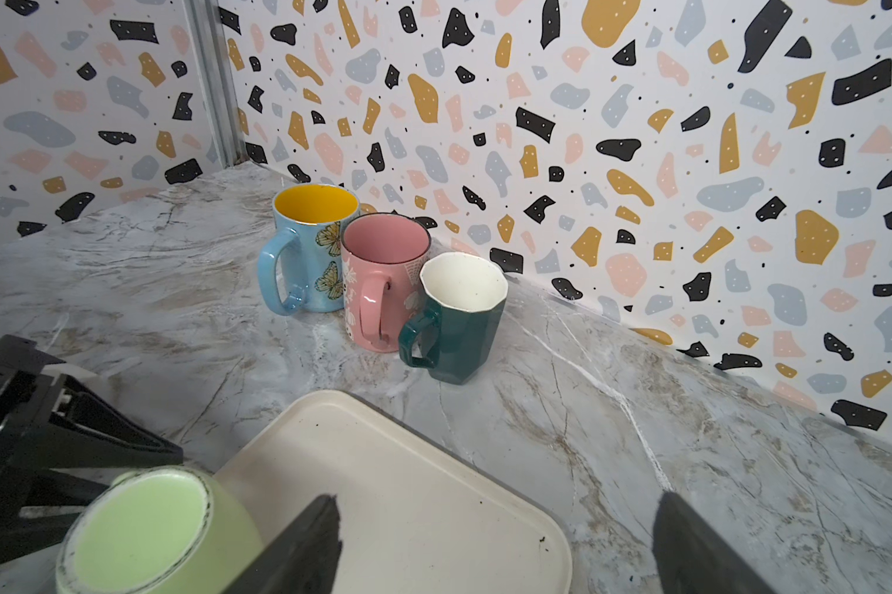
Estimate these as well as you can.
**Question:** If this photo were printed and then turned round through a half circle, which side would the handle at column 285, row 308 be on, right or left?
**Answer:** right

**Question:** If a hand at the photo's centre reaches for the handle, does it go left or right?
**Answer:** left

